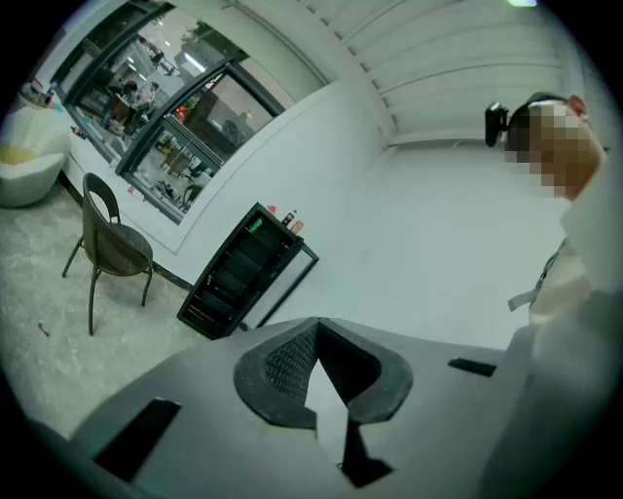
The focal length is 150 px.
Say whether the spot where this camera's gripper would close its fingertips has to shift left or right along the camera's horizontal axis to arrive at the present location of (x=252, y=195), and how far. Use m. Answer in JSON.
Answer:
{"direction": "left", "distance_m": 0.492}

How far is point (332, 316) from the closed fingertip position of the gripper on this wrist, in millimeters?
894

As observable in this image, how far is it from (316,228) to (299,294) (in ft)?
2.026

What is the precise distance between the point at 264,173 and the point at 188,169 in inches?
33.35

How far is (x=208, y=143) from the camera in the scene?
1016 millimetres

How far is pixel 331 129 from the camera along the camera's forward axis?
3.801ft

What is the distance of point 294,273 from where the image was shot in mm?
1189

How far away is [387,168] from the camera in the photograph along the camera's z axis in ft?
4.532

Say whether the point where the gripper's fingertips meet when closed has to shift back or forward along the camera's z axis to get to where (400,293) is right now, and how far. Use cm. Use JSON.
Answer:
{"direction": "forward", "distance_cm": 62.8}

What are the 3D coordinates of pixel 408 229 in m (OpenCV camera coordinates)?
(0.652, -0.130, 0.913)

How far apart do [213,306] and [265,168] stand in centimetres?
117.0

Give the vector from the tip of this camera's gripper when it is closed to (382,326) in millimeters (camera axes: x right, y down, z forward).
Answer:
(359, 373, 589)

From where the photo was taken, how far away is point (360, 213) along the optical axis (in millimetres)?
1254

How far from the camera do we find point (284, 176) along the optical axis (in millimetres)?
1129

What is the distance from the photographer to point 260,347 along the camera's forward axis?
63 mm

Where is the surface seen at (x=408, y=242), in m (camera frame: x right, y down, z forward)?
(0.616, -0.040, 0.867)

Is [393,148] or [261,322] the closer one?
[261,322]

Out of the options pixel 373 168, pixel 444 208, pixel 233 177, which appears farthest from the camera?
pixel 373 168

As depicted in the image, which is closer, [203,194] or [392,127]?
[203,194]

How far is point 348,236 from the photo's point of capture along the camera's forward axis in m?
1.198

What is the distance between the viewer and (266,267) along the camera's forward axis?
108.2 centimetres

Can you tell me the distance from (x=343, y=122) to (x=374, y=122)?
498mm

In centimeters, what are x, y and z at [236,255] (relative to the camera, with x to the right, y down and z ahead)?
(-61.1, 5.9, 107.0)

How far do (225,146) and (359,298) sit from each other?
1.713 meters

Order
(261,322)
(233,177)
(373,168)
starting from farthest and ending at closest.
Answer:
(373,168) → (261,322) → (233,177)

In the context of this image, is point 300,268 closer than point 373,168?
Yes

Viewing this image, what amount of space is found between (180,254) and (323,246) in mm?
1224
